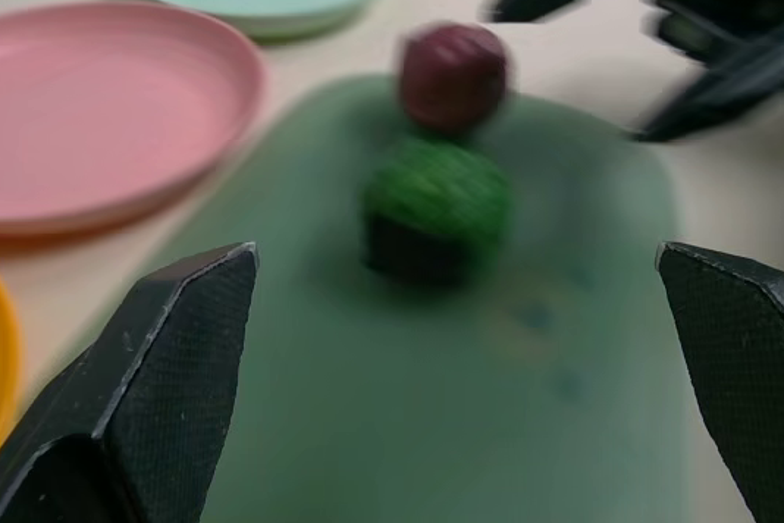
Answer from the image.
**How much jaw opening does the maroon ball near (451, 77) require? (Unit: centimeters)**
about 5.3 cm

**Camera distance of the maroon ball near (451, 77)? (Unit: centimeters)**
about 27.2 cm

